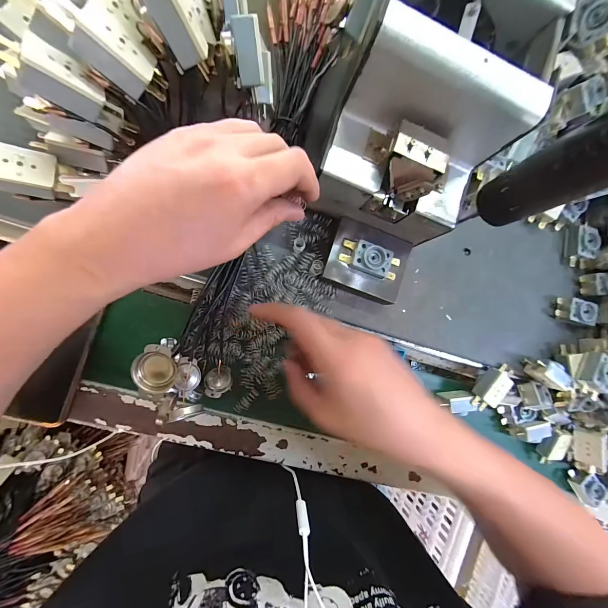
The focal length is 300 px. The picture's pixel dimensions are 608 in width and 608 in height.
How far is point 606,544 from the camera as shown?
0.772 feet

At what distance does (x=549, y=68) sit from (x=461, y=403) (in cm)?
31.4

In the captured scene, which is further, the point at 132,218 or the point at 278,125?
the point at 278,125

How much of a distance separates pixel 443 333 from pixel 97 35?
36.6 cm

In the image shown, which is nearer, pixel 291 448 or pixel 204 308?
pixel 204 308

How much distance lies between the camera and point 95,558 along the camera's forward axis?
0.186 metres

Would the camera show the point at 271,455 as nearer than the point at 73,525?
Yes

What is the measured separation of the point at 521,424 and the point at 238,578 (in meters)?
0.349

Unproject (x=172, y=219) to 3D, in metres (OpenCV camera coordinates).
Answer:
(-0.066, -0.043, 0.152)

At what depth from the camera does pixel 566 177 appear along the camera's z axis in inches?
6.31

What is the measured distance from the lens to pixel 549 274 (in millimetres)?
369

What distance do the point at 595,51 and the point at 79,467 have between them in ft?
2.850

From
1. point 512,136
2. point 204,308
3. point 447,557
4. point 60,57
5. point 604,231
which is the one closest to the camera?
point 60,57

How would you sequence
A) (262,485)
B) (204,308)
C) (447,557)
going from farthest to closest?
(447,557) > (262,485) > (204,308)

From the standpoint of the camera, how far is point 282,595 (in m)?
0.213

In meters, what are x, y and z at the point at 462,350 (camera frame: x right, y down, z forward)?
(0.179, 0.053, 0.339)

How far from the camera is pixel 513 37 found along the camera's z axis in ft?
0.755

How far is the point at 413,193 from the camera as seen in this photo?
0.796ft

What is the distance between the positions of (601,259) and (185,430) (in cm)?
51.1

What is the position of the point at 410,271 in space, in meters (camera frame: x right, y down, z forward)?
(0.118, -0.035, 0.333)

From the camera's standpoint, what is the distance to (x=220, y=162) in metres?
0.151

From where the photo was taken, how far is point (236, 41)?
0.201 m

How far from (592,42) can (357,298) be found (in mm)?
322
